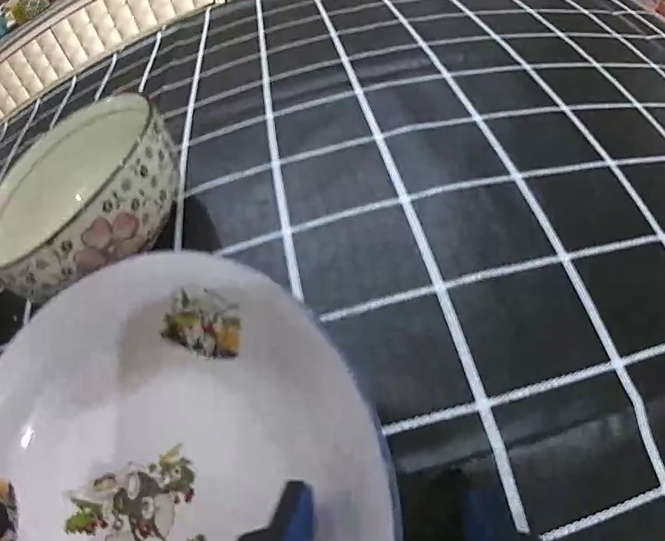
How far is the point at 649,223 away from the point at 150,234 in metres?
0.21

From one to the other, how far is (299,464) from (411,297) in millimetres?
73

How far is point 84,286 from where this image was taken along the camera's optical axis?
0.512ft

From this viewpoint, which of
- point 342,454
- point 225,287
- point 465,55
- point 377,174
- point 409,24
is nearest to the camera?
point 342,454

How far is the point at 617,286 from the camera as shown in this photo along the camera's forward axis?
0.15 m

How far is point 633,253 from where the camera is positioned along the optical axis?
0.15 meters

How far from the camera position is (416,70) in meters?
0.25

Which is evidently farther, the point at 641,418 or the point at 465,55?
the point at 465,55

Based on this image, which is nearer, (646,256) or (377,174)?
(646,256)

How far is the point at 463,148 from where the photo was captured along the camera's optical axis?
0.671 feet

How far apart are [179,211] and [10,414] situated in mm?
123

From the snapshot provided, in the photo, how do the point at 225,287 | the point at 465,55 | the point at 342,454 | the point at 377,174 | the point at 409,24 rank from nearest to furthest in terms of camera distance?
the point at 342,454 < the point at 225,287 < the point at 377,174 < the point at 465,55 < the point at 409,24

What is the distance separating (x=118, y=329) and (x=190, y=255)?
0.04 m

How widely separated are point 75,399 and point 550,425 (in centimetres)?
17.4

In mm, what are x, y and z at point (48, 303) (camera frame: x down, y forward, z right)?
(6, 155, -113)

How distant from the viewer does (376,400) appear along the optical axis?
142 millimetres

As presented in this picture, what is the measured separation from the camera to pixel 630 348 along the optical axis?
0.13m

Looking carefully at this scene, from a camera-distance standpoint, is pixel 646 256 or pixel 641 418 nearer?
pixel 641 418

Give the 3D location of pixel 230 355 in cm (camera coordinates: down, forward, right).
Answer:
(2.7, 14.7, -3.4)

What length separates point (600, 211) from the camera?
0.17m

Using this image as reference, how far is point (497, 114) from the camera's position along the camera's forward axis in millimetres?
217

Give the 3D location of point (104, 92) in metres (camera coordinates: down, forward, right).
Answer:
(-0.170, 0.351, -0.204)

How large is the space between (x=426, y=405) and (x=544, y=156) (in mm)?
133
